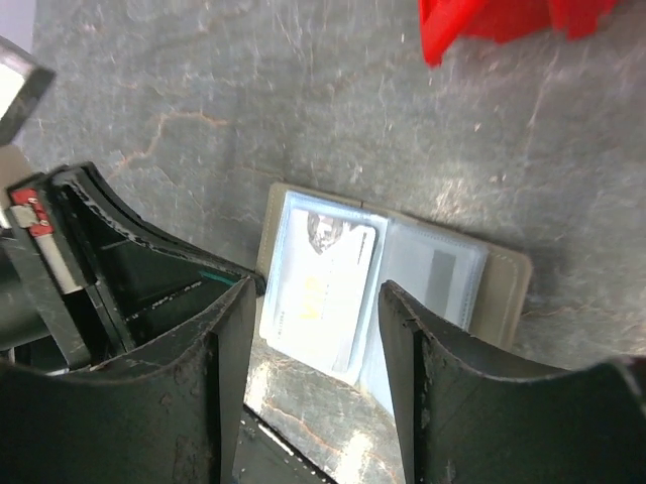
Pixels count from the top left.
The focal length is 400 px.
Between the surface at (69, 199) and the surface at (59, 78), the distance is 335mm.
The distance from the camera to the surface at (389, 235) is 202mm.
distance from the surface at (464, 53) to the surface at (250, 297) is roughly 151mm
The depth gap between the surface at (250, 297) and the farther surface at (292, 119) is 103mm.
